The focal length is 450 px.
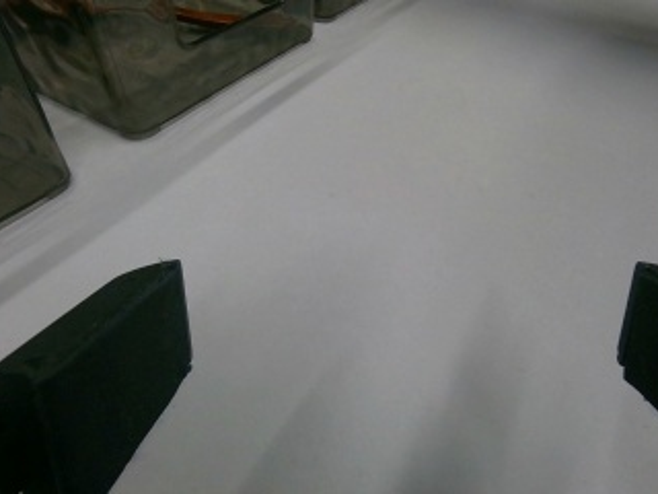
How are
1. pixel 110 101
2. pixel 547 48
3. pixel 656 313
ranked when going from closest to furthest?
pixel 656 313
pixel 110 101
pixel 547 48

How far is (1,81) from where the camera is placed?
0.155 m

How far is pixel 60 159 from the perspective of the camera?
18.7 cm

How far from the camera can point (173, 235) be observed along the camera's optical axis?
0.585 feet

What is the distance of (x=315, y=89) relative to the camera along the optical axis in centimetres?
25.5

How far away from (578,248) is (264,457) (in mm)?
150

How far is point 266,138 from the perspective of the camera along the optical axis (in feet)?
0.730

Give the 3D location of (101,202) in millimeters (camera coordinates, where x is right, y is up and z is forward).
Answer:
(-92, 18, 188)

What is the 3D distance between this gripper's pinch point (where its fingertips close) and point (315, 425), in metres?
0.054

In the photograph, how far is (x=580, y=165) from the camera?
22.2cm

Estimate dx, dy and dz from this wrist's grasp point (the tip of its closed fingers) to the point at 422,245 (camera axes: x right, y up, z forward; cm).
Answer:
(2.0, 0.8, 6.8)

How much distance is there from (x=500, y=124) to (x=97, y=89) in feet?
0.658

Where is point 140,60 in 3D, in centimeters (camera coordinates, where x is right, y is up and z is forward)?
(-7.9, 7.9, 19.5)

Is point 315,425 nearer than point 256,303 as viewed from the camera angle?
Yes

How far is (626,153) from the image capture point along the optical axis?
0.757 feet

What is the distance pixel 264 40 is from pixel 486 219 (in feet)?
0.529

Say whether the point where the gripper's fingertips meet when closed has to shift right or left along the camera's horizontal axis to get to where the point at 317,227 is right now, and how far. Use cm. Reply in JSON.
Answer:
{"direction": "left", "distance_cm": 2.3}

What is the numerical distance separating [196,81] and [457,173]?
0.136 m

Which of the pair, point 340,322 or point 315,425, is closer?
point 315,425

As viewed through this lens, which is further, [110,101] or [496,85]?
[496,85]

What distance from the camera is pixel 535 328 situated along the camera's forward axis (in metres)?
0.157

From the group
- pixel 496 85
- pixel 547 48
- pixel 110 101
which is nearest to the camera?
pixel 110 101

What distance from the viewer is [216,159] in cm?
21.0

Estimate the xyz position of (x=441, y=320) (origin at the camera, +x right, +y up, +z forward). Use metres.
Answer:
(0.040, -0.026, 0.157)

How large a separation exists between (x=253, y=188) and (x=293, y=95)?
0.078 metres

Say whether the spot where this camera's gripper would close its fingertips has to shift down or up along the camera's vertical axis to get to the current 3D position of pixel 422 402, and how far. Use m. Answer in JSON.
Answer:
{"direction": "down", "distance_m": 0.041}

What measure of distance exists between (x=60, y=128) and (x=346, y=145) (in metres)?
0.135
